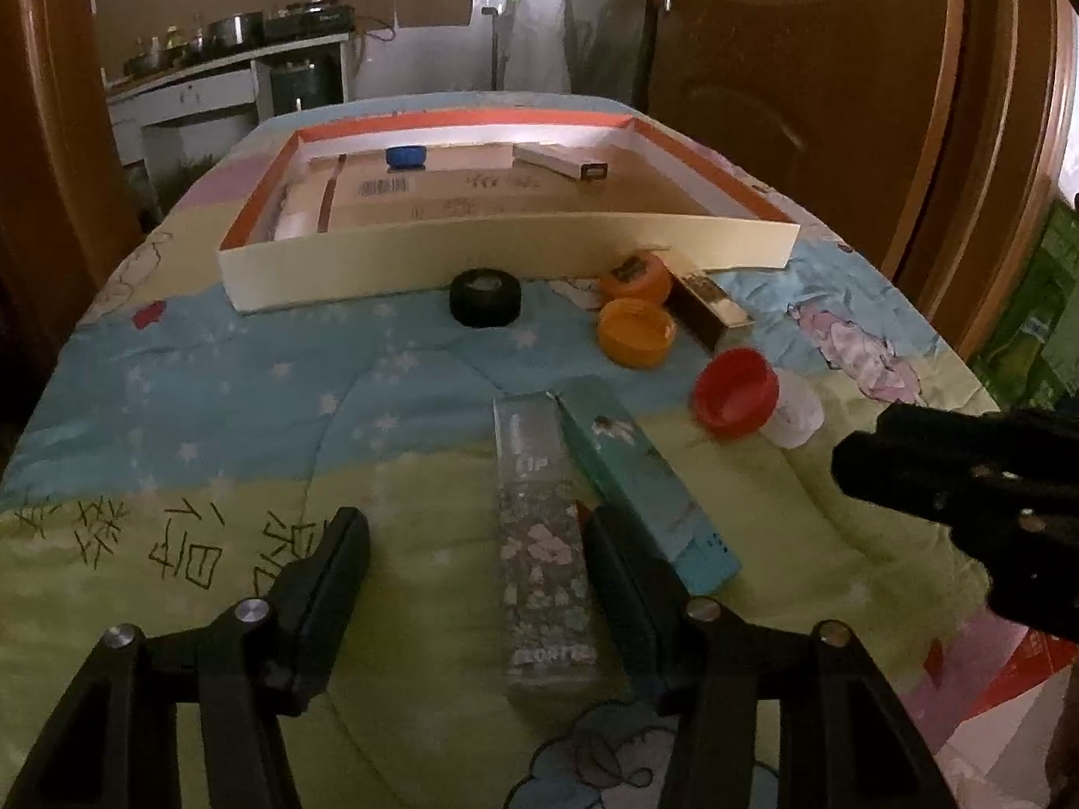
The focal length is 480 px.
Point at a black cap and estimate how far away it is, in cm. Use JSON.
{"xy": [485, 296], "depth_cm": 18.5}
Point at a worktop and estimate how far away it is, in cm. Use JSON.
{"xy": [191, 472], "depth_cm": 13.3}
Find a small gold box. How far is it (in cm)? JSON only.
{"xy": [709, 310], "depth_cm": 17.3}
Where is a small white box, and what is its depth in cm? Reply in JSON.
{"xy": [562, 161], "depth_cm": 29.3}
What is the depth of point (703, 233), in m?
0.206
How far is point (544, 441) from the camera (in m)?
0.128
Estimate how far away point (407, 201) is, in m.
0.263
